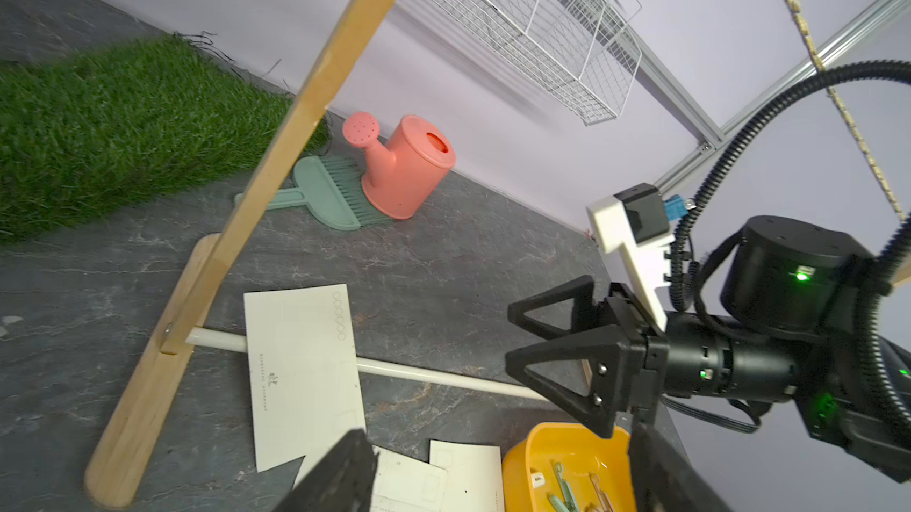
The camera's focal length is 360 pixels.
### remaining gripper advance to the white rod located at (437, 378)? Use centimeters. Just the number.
27.0

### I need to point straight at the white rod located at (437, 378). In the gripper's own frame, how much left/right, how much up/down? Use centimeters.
left: 7.0 / down: 25.6

